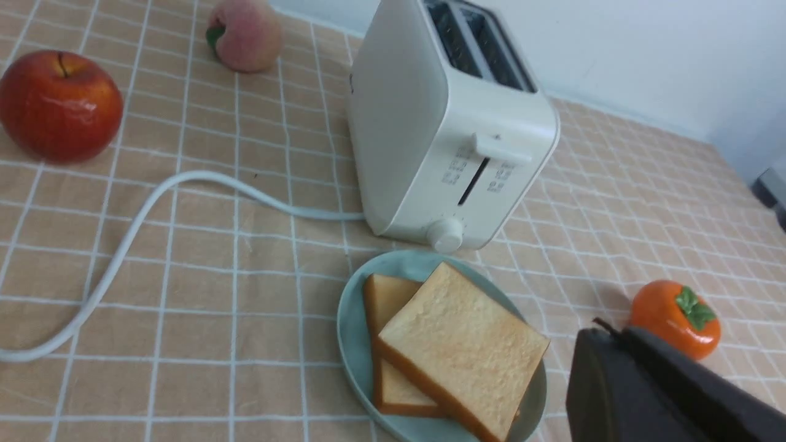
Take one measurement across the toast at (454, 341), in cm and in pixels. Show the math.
Real span ≈ 10.7 cm
Opposite edges: (408, 303), (522, 396)
Span in pixels = sqrt((522 - 408)^2 + (396 - 303)^2) = 147 px
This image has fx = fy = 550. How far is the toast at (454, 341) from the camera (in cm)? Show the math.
Distance from the camera = focal length * real span / span in pixels = 550 * 10.7 / 147 = 40.0 cm
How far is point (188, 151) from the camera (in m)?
0.485
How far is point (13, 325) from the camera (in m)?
0.325
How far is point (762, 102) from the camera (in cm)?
103.2
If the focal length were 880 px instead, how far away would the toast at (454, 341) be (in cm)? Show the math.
Distance from the camera = focal length * real span / span in pixels = 880 * 10.7 / 147 = 64.1 cm
